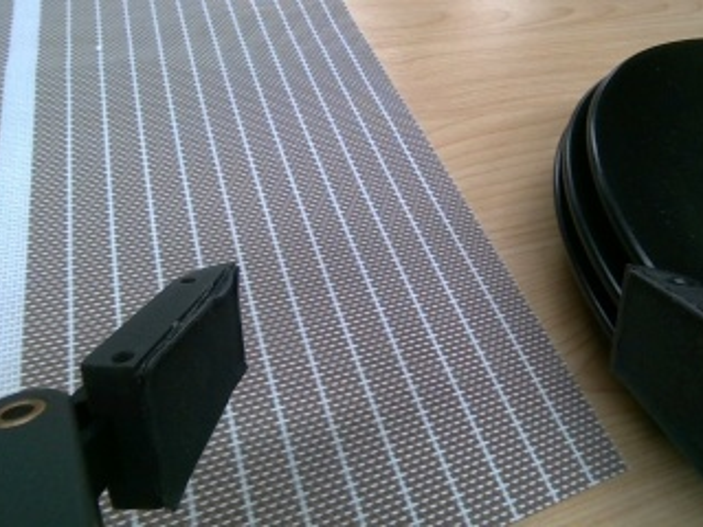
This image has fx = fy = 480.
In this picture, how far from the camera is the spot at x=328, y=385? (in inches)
5.5
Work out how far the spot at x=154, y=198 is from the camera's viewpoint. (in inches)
6.9
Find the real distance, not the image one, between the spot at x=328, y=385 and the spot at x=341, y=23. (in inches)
8.1
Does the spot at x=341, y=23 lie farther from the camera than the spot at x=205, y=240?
Yep
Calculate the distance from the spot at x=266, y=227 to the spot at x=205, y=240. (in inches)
0.8
